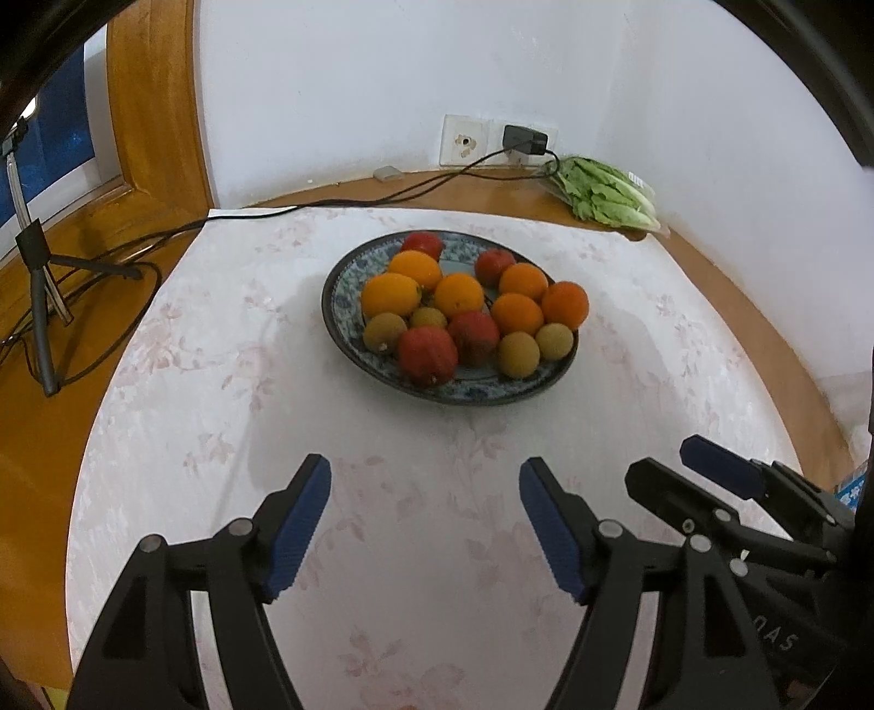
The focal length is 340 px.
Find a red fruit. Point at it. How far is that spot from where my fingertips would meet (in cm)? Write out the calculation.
Where the fingertips would meet: at (421, 460), depth ≈ 13.1 cm
Red fruit: at (426, 351), depth ≈ 16.9 cm
Forward = object depth − fingertip depth = 16.9 − 13.1 = 3.8 cm
Right of the fingertips ≈ 0.2 cm
Down from the fingertips ≈ -4.6 cm
Straight-line distance = √(forward² + right² + down²) = √(3.8² + 0.2² + (-4.6)²) = 6.0 cm
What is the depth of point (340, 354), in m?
0.202
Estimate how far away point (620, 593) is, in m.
0.048
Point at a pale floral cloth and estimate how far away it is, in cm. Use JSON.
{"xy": [426, 597], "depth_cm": 12.3}
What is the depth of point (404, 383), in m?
0.177
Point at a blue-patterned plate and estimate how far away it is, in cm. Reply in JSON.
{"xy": [484, 385], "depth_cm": 18.8}
